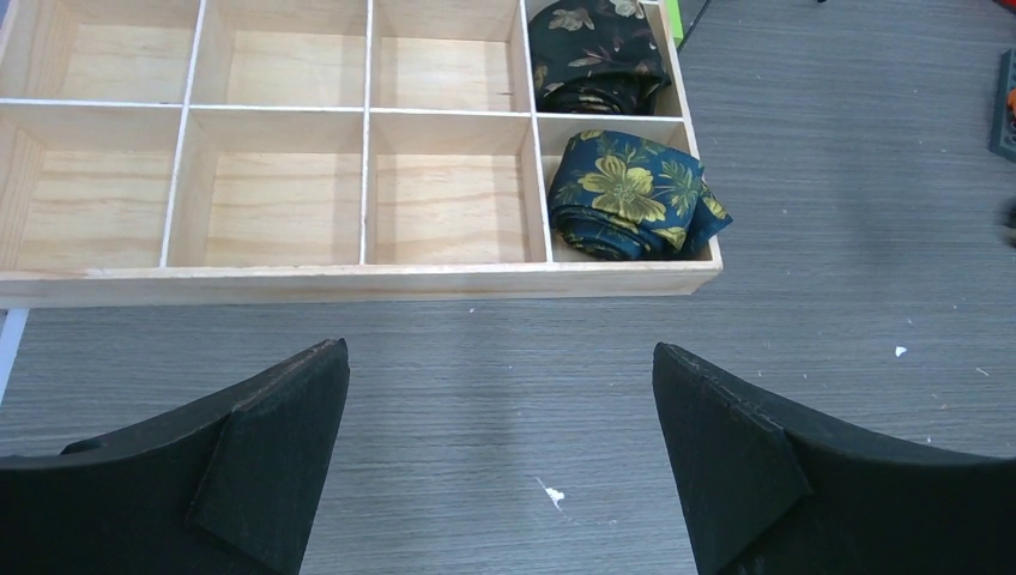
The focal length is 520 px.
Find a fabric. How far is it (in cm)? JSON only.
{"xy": [636, 210], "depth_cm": 30.4}
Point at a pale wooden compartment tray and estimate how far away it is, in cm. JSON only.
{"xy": [270, 150], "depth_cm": 35.8}
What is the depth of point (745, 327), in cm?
36.7
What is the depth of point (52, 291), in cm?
29.2
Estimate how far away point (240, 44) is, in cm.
39.0
